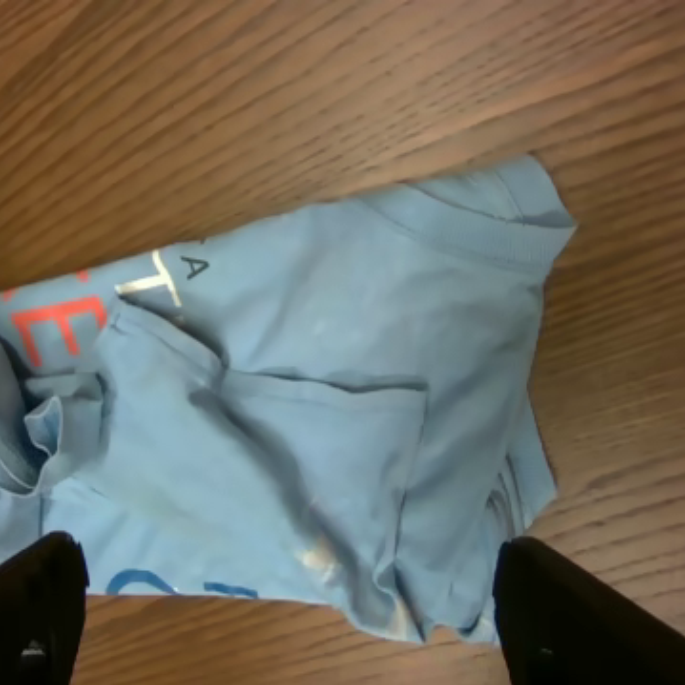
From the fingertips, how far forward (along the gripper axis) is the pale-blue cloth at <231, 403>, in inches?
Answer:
7.4 inches.
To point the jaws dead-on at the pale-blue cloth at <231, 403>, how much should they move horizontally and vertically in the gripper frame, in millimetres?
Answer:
It's 28 millimetres left and 80 millimetres down.
